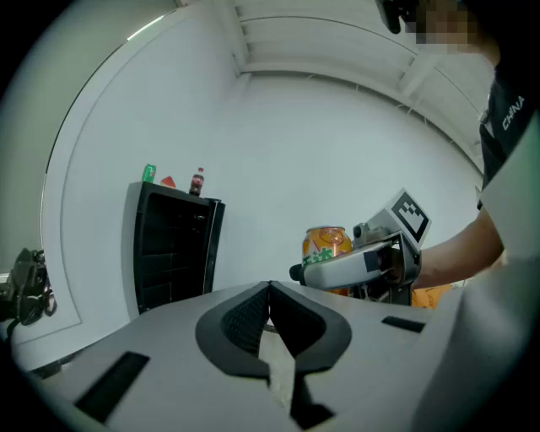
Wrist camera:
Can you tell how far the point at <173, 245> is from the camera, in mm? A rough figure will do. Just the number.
771
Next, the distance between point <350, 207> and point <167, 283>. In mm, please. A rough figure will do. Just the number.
1403
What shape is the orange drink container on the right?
A cylinder
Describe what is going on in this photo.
A wide-angle camera looks past dark gripper jaws across a pale surface in a white-walled room. On the right, a person's arm reaches in beside another gripper device with a black-and-white marker, which is at an orange drink can. A black open-fronted cabinet with a few items on top stands further back on the left.
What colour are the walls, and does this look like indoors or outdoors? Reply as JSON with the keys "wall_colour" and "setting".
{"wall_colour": "white", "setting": "indoors"}
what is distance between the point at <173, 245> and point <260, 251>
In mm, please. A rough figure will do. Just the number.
632
